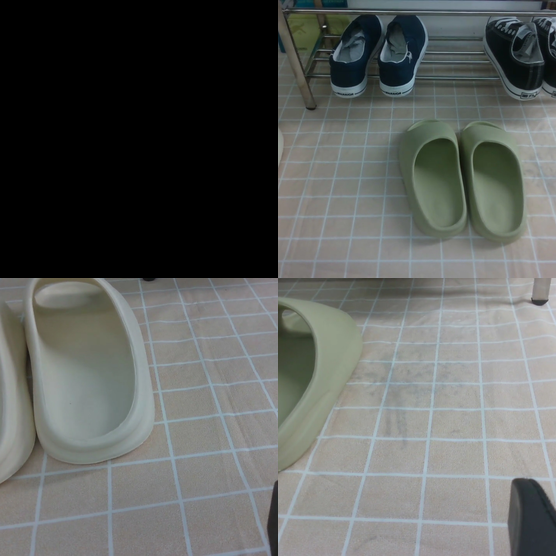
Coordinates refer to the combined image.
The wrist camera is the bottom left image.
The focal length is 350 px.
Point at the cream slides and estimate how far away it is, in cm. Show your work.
Pixel: (84, 377)
Opposite edges: (32, 373), (146, 360)
Apparent size = √((146 − 32)² + (373 − 360)²) = 115 px
True size ≈ 9.4 cm
Distance from the camera = focal length × true size ÷ apparent size = 350 × 9.4 ÷ 115 = 28.6 cm
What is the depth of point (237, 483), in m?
0.25
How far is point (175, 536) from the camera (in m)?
0.22
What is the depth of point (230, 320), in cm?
40.4
